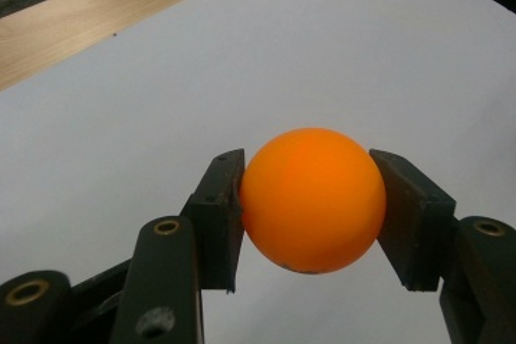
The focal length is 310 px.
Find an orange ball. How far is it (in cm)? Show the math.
Position in the image: (314, 199)
Opposite edges: (240, 200), (384, 200)
Size in the image = 384 − 240 = 144 px
True size ≈ 4.1 cm
Distance = focal length × true size ÷ size in the image = 310 × 4.1 ÷ 144 = 8.8 cm
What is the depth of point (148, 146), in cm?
24.8
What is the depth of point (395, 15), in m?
0.36
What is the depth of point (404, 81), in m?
0.32
